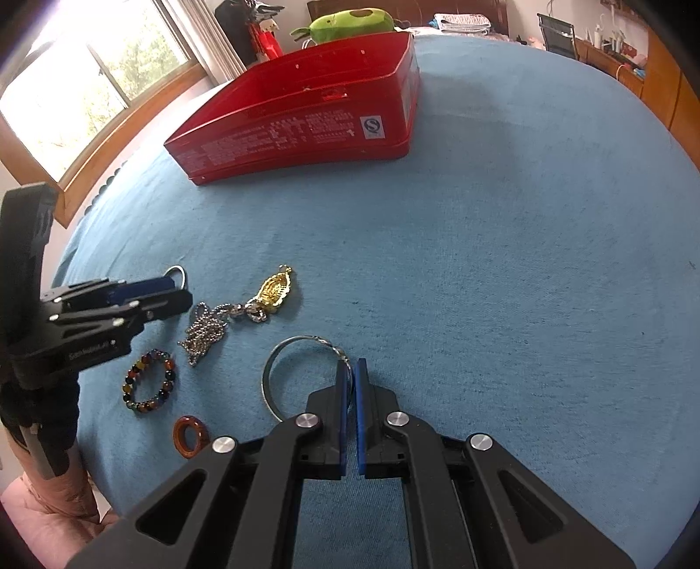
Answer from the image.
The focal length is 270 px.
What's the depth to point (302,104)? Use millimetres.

About 154 mm.

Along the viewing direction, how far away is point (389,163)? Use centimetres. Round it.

About 18 cm.

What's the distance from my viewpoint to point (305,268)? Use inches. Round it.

About 6 in.

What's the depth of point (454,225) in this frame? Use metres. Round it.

About 0.15 m.

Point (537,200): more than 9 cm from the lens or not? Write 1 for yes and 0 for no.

1

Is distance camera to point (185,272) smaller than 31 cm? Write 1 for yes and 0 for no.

1

